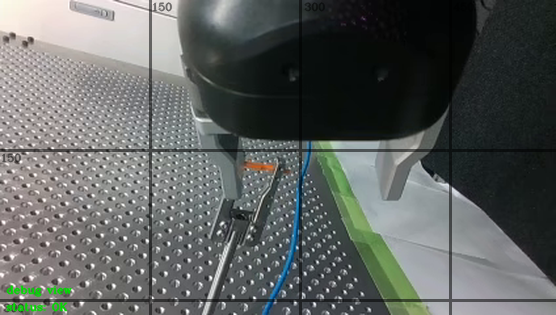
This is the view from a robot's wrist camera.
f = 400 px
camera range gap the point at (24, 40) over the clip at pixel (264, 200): 49 cm
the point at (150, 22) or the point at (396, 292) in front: the point at (396, 292)
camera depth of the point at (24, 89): 57 cm
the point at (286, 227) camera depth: 48 cm
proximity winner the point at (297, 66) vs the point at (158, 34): the point at (297, 66)
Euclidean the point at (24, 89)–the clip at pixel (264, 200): 50 cm
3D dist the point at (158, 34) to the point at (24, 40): 50 cm
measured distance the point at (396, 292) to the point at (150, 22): 107 cm
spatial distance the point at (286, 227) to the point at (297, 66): 41 cm
